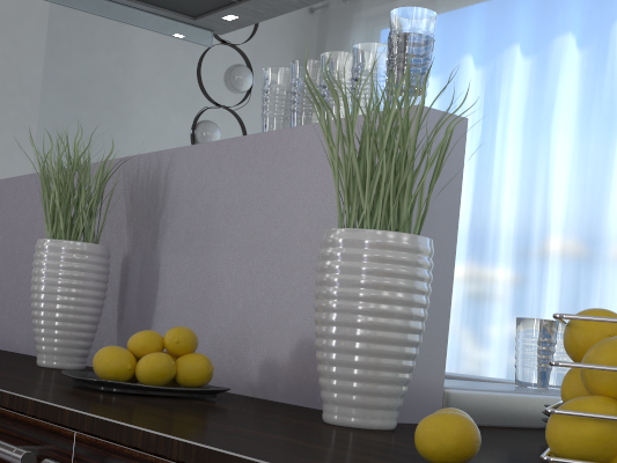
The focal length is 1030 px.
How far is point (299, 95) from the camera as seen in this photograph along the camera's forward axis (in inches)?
68.0

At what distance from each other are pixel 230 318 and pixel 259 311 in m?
0.09

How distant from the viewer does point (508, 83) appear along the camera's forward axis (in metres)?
5.38

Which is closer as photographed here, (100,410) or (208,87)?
(100,410)

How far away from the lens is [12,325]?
252 centimetres

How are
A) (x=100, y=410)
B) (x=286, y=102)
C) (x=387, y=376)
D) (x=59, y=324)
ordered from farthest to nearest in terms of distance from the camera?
(x=59, y=324) > (x=286, y=102) > (x=387, y=376) > (x=100, y=410)

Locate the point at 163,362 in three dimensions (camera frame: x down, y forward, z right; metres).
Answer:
(0.19, 1.48, -0.21)

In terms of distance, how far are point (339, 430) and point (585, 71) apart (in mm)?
4035

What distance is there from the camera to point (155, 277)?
198 centimetres

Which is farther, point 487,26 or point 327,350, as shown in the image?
point 487,26

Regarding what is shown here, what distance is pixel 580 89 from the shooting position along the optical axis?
492cm

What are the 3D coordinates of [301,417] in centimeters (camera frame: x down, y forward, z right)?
(25, 135, -1)

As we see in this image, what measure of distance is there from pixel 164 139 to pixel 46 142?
0.75 m

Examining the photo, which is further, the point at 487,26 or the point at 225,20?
the point at 487,26

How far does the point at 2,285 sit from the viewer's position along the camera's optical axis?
103 inches

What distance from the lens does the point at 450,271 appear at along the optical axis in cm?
149

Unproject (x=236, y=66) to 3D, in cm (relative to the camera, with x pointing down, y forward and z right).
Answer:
(-88, 558, -39)

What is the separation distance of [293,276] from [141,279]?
1.64 ft

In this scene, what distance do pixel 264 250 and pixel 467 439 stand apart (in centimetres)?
84

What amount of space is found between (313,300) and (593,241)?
3.46 metres

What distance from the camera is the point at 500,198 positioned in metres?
5.31

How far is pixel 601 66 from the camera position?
193 inches

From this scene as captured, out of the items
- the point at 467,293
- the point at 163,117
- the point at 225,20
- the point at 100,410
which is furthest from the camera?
the point at 163,117
